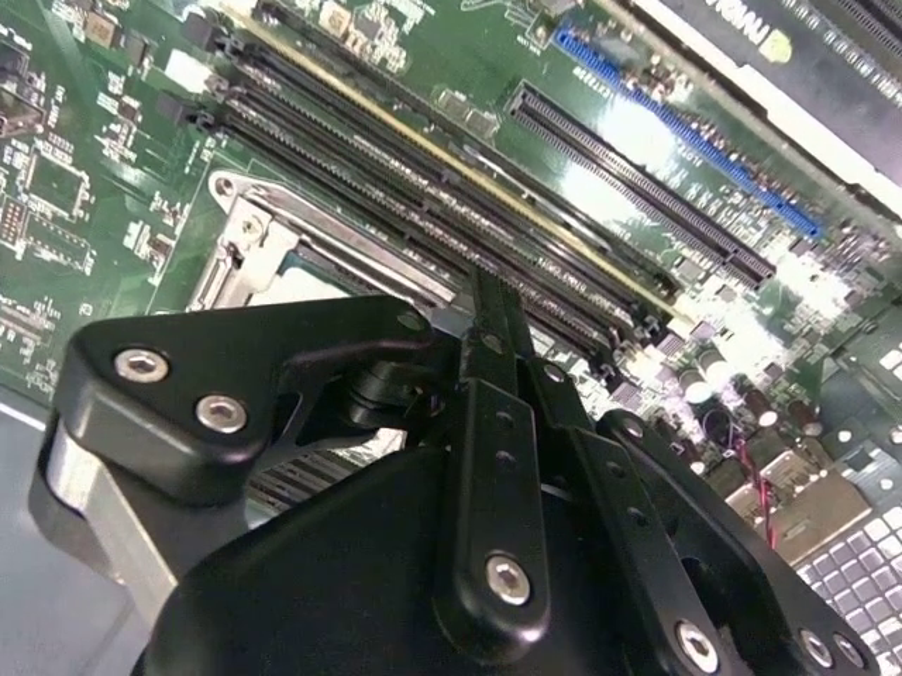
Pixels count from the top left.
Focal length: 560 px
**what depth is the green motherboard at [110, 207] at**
17.5 centimetres

